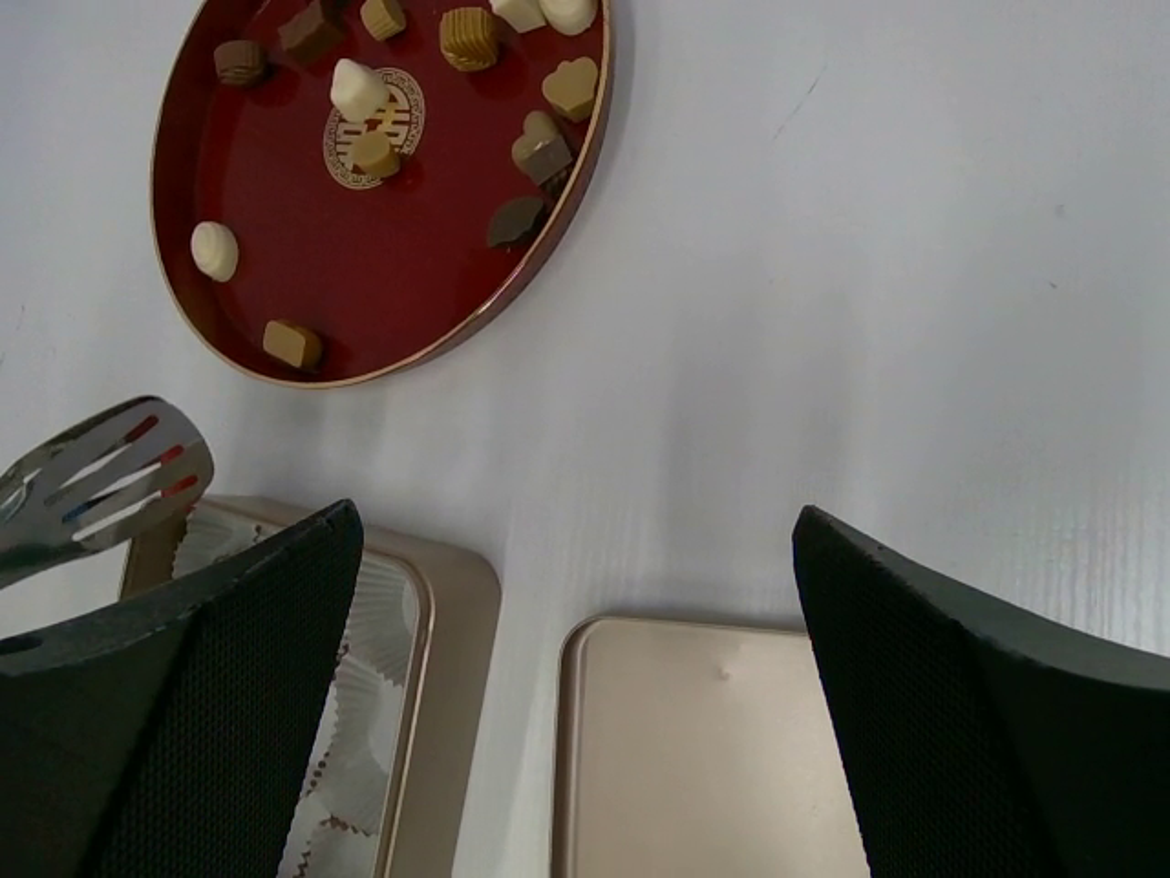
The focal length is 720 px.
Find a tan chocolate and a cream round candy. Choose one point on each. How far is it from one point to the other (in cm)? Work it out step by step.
Tan chocolate: at (468, 41), depth ~ 35.0 cm
Cream round candy: at (212, 242), depth ~ 42.0 cm
Offset across the image ~ 18.1 cm
Depth offset = 42.0 - 35.0 = 7.0 cm
Total distance = sqrt(offset across the image**2 + depth offset**2) = sqrt(18.1**2 + 7.0**2) = 19.4 cm
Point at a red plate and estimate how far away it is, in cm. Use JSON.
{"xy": [388, 269], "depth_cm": 38.0}
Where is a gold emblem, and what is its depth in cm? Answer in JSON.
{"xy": [404, 117], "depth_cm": 38.8}
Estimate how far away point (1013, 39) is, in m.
0.276
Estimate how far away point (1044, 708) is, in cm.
6.8
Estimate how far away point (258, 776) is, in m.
0.105
